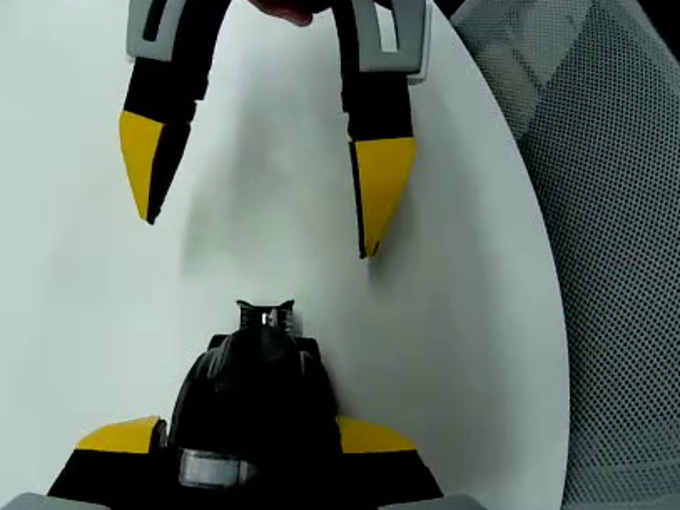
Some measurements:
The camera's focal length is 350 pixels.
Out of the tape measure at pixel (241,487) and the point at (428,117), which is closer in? tape measure at pixel (241,487)
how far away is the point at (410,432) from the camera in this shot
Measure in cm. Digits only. 16.2
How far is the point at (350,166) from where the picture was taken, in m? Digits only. 0.207
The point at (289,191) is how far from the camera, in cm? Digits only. 19.5
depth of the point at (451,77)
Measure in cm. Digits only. 25.4
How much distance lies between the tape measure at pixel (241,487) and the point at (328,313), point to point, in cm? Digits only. 11.3
